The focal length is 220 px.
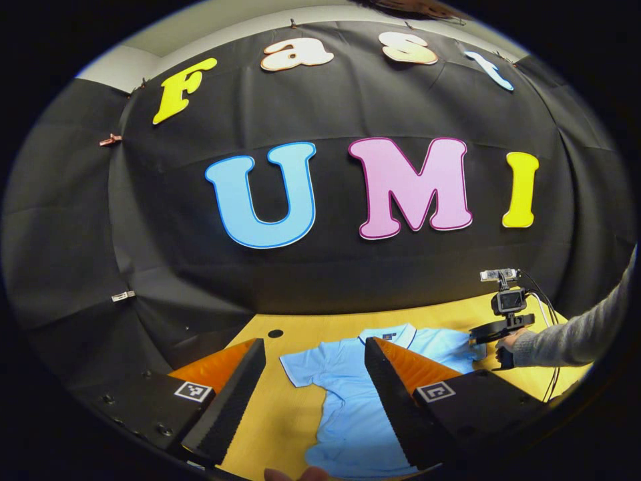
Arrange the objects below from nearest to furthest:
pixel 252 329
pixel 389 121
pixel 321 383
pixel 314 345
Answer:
pixel 321 383, pixel 389 121, pixel 314 345, pixel 252 329

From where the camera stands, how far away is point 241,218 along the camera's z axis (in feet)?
1.95

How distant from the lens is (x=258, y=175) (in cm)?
55.7

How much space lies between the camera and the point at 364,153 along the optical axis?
1.700 ft

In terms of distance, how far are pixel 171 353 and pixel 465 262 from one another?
45.50 inches

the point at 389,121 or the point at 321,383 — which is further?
the point at 389,121

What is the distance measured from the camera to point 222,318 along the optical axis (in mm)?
729

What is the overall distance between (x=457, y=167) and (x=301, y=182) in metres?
0.46

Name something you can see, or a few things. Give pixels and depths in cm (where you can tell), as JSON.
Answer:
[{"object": "grey sleeve", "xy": [578, 330]}, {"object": "wooden table", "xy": [278, 415]}, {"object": "shirt", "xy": [350, 401], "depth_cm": 31.7}]

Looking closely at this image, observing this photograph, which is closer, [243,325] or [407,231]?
[407,231]

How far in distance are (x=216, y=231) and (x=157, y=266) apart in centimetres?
31.5

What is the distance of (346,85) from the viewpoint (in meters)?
0.47

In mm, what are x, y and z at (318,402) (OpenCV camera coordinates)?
(-2, 391, 331)

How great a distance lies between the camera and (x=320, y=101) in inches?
19.18

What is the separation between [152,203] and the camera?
1.950 ft

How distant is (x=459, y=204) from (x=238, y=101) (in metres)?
0.76

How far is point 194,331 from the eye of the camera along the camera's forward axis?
665mm

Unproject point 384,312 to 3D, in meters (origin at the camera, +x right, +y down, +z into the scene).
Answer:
(0.232, 0.294, 0.710)
